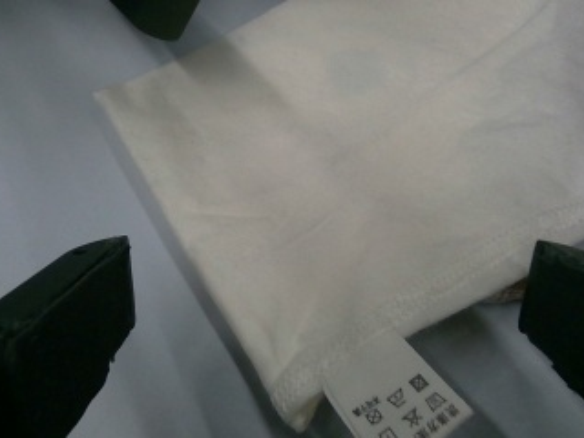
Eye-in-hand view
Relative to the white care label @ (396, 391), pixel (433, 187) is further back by 39 mm.
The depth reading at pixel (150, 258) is 127 mm.
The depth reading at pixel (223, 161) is 131 mm.
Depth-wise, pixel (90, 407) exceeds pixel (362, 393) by 30 mm.
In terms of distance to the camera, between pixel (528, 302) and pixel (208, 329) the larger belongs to pixel (208, 329).
